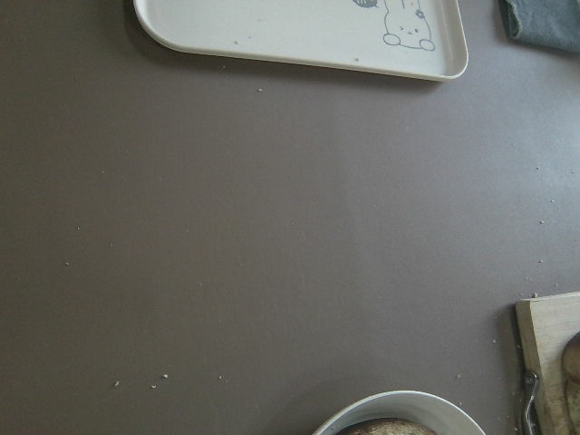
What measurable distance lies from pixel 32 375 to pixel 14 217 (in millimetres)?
93

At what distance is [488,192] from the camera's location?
1.323ft

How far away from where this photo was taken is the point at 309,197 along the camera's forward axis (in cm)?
33.1

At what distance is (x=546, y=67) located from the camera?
1.570 feet

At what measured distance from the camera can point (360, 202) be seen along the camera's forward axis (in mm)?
347

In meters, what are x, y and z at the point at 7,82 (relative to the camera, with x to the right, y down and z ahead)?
(-0.181, -0.088, 0.268)

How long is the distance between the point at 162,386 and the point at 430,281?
8.85 inches

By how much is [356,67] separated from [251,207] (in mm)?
161

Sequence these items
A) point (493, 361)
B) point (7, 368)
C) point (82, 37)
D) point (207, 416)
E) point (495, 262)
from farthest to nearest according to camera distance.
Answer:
point (495, 262)
point (493, 361)
point (82, 37)
point (207, 416)
point (7, 368)

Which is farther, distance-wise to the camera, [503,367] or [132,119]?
[503,367]

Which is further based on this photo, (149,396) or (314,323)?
(314,323)

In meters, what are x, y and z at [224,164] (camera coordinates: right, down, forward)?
(-0.049, -0.041, 0.310)

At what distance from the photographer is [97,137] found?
281 millimetres

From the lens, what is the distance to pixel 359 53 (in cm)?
37.7

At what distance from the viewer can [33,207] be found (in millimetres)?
259

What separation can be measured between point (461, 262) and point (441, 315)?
0.175ft

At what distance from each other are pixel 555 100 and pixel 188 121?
411 millimetres

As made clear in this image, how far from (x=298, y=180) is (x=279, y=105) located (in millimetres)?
63

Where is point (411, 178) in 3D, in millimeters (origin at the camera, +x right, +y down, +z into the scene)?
(107, -37, 372)

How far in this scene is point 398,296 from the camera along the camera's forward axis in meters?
0.34

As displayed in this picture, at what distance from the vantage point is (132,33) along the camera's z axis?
305mm

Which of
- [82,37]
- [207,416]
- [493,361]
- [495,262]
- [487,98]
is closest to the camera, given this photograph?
[207,416]

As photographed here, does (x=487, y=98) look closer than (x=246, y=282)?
No
